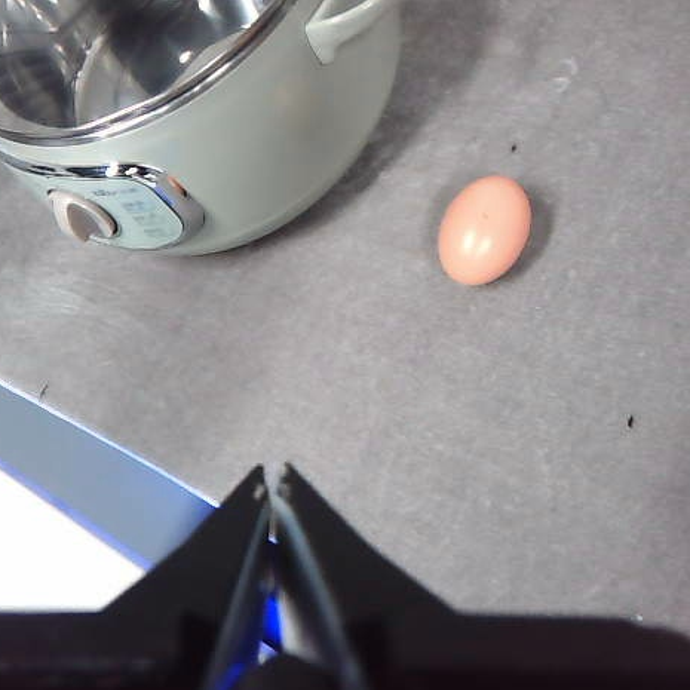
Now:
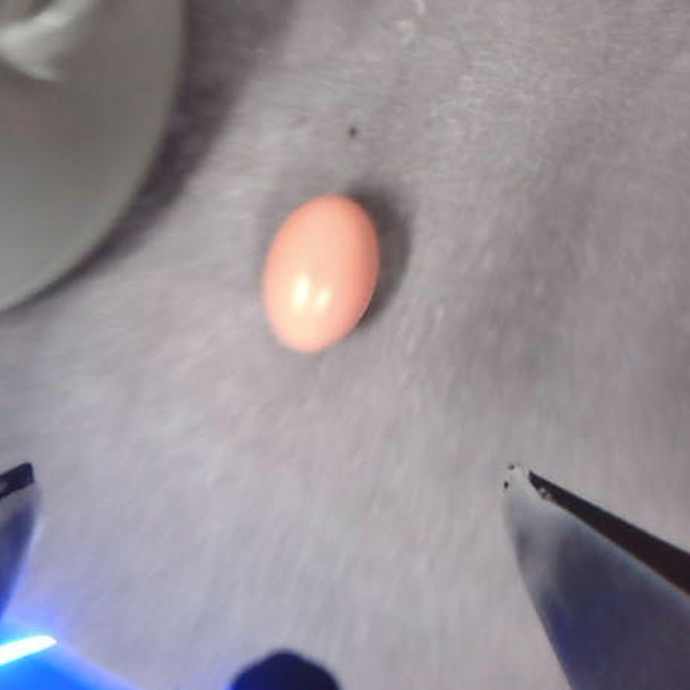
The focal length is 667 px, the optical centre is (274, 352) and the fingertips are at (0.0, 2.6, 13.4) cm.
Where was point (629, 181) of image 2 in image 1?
out of view
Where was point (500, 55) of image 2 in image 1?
[633, 103]
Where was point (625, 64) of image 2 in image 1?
out of view
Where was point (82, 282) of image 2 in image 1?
[285, 241]
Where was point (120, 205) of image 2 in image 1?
[333, 180]
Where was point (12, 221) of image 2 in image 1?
[272, 162]
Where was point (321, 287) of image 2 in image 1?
[483, 237]
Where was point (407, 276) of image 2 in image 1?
[548, 247]
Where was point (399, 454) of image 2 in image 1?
[530, 375]
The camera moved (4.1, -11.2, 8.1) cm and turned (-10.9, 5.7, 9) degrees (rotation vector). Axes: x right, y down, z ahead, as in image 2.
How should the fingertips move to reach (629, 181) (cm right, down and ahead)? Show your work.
Same point in image 1: out of view, so can't triangulate
Depth by eye: about 24.7 cm
Right of the camera = (x - centre x) * depth / focal length = (629 - 274) * 24.7 / 667 = 13.1 cm
Down from the camera = (y - centre y) * depth / focal length = (181 - 352) * 24.7 / 667 = -6.3 cm
From the fingertips = (right, down, depth) - fingertips = (13.1, -6.3, 24.7) - (0.0, 2.6, 13.4) = (13.1, -8.9, 11.3) cm
Is that point where the fingertips would close? no
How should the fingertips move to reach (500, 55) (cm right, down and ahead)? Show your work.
Same point in image 1: (633, 103)
Lens distortion: small
Without the rotation = (633, 103) rotated by (10.9, -5.7, -9) degrees = (528, -91)
Disparity in y = -91 - 55 = -146 px
Pixels from centre = -91 - 352 = -443 px
Depth = (focal length * move down - pixels from centre * move ahead) / disparity = (667 * (-11.2) - (-443) * 8.1) / (-146) = (-7470.4 - (-3588.3)) / (-146) = -3882.1 / (-146) = 26.6 cm
Right of the camera = (x - centre x) * depth / focal length = (500 - 274) * 26.6 / 667 = 9.0 cm
Down from the camera = (y - centre y) * depth / focal length = (55 - 352) * 26.6 / 667 = -11.8 cm
From the fingertips = (right, down, depth) - fingertips = (9.0, -11.8, 26.6) - (0.0, 2.6, 13.4) = (9.0, -14.4, 13.2) cm
Is that point where the fingertips would close? no
